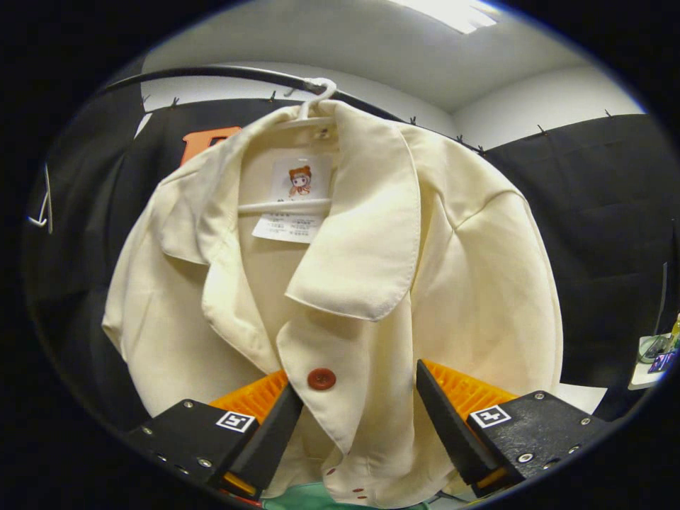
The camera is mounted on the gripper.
> How much is the distance from the point at column 258, row 258 to the point at column 519, row 265, in inches?
7.5
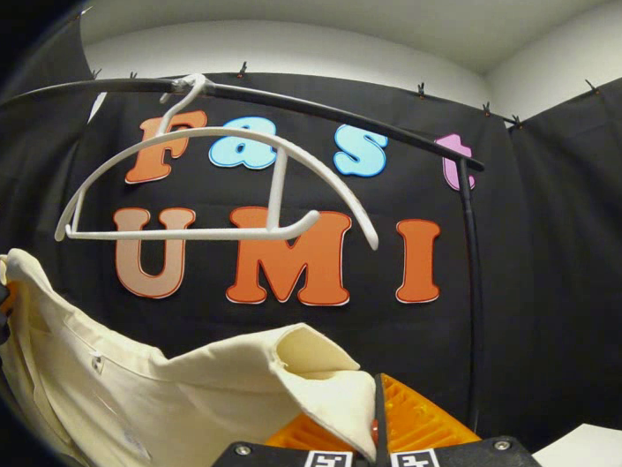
> How much is the distance from the point at column 544, row 155 to the point at column 571, row 185, in inches?
9.7
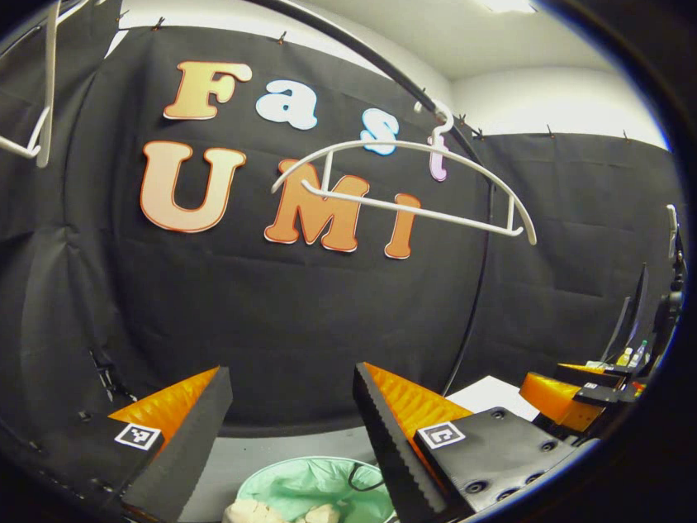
> How much is the distance from the point at column 182, row 189 to the point at column 288, row 193, in inches?
13.4
